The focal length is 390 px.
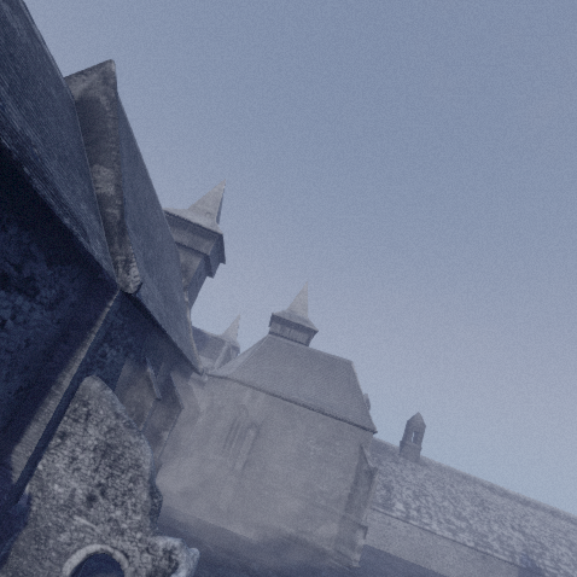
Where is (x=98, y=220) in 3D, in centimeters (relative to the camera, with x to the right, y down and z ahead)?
(-493, -171, 999)

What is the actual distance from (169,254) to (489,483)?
40486 millimetres

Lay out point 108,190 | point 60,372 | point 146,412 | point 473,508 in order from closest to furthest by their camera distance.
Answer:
point 60,372 < point 108,190 < point 146,412 < point 473,508

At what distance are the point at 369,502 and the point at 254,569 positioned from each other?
910 cm

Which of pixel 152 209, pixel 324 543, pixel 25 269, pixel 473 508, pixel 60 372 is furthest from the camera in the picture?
pixel 473 508

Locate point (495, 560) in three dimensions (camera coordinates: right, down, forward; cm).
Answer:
(1746, 2313, 3157)

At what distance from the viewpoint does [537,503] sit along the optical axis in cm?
3945

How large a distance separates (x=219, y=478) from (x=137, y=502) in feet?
53.3

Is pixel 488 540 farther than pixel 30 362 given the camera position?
Yes

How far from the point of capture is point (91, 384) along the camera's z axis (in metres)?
9.40

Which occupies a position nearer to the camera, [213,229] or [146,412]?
[146,412]

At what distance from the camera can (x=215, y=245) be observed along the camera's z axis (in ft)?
81.2

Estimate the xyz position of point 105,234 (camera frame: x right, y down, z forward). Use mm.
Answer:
(-4890, -1382, 10269)

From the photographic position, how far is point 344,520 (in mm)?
21490

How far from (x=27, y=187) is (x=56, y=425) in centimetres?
558

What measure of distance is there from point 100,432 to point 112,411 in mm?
554

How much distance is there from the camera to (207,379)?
98.1 feet

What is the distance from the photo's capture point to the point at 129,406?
1257cm

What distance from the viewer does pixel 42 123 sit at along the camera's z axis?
7.73 m

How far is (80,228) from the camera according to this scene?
25.6 feet

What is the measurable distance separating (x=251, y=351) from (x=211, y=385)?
388cm

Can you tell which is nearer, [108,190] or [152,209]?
[108,190]

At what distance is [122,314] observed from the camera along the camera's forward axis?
34.1 feet
